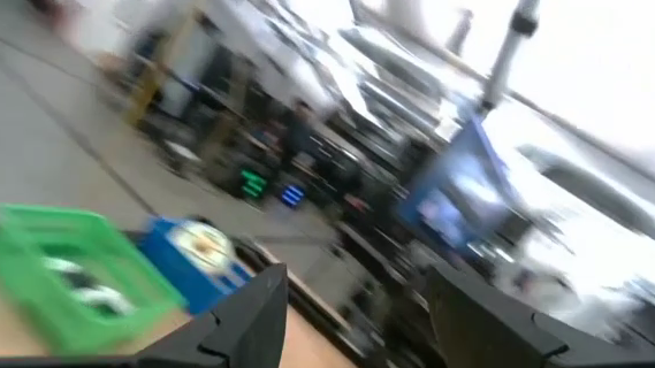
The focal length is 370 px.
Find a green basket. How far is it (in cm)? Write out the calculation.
Location: (38, 223)
Edges: (14, 205), (129, 338)
Span in the image = sqrt((129 - 14)^2 + (338 - 205)^2) = 176 px
Physical span ≈ 15.8 cm
Distance from the camera = focal length * physical span / span in the image = 370 * 15.8 / 176 = 33.2 cm
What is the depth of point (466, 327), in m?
0.083
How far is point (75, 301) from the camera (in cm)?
28.7
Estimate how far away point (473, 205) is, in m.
1.349
